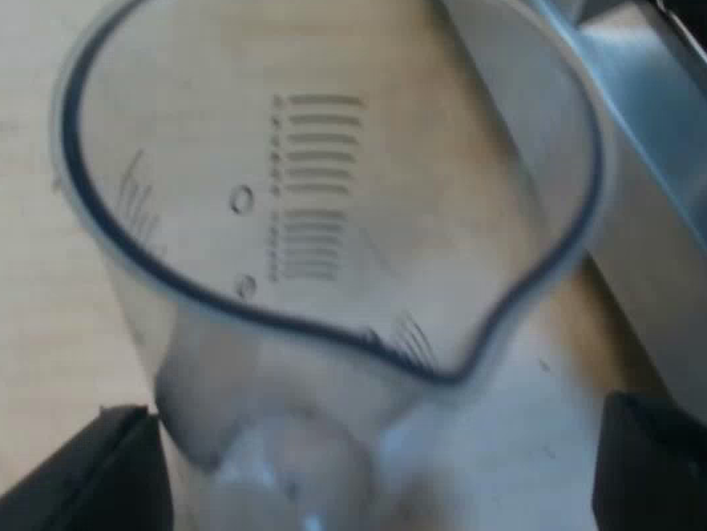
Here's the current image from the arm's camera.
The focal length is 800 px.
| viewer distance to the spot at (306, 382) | 0.180 metres. |
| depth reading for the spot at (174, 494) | 0.166 metres. |
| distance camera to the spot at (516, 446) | 0.181 metres. |
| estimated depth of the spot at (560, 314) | 0.203 metres. |
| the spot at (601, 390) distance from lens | 0.192 metres. |
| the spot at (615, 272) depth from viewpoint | 0.185 metres. |
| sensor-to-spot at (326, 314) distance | 0.196 metres. |
